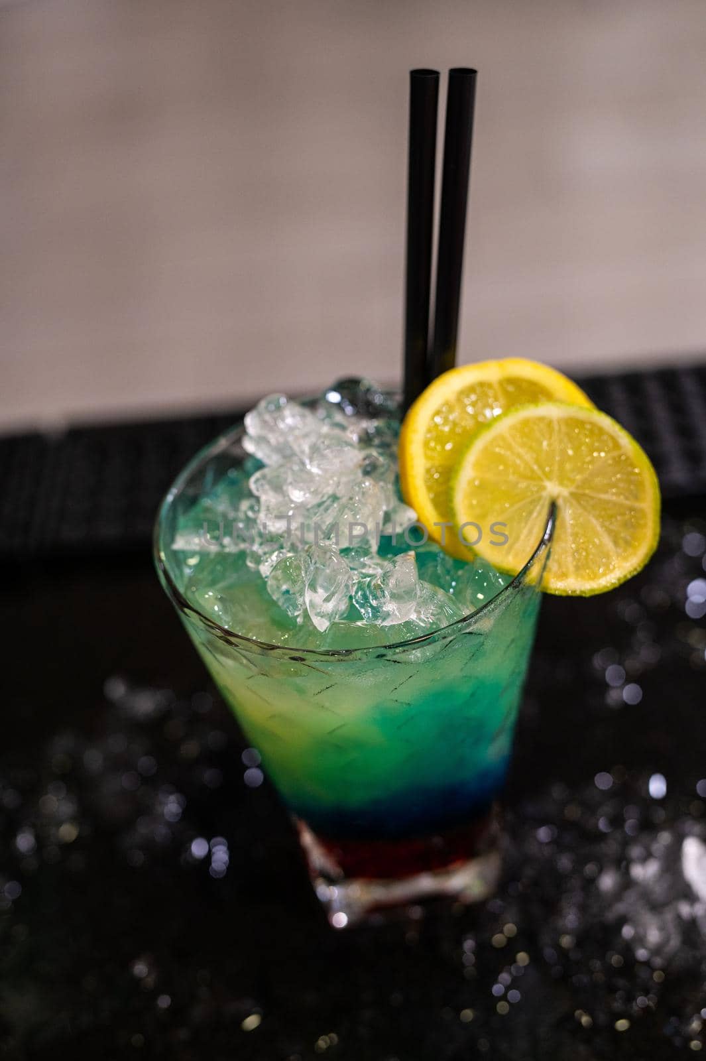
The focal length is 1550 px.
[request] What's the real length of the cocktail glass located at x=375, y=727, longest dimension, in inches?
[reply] 5.1
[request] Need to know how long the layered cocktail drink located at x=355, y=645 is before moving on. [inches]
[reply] 5.2
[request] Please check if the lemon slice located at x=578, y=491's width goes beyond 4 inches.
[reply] No.
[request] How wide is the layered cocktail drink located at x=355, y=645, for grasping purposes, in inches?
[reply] 3.4
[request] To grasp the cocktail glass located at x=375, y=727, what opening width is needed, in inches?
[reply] 3.6
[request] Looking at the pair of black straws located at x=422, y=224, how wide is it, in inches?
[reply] 0.5
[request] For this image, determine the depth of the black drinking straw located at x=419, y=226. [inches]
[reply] 14.1
